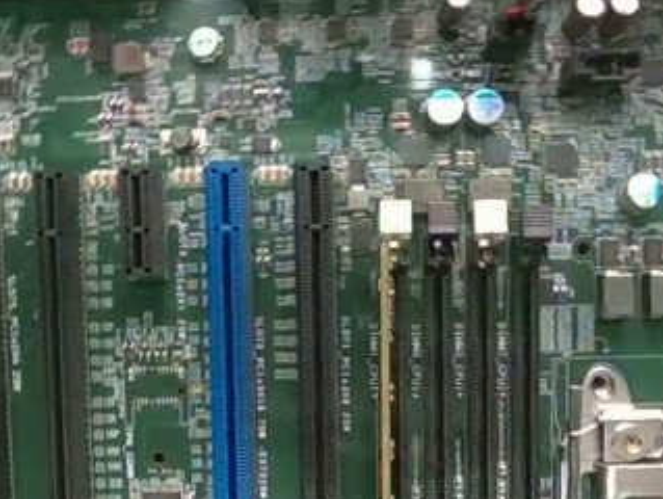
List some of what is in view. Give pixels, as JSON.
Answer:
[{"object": "ram", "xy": [389, 437]}]

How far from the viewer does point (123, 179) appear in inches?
7.44

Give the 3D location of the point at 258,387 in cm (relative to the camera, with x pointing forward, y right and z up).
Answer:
(19.6, -1.8, -3.4)

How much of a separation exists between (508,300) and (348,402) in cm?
4.5

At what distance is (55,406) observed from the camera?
0.190 m

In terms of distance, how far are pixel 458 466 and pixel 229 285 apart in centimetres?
6.9

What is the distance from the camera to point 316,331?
0.623 feet

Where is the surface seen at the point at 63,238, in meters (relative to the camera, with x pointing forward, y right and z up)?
(0.196, -0.064, 0.003)

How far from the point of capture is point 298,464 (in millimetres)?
195

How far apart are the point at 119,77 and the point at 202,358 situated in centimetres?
7.0

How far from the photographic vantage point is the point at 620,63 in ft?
0.613

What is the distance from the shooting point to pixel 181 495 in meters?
0.196

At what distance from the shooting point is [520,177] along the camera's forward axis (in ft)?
0.640

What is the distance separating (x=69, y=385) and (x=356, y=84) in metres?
0.100

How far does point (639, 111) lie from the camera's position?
0.194 metres
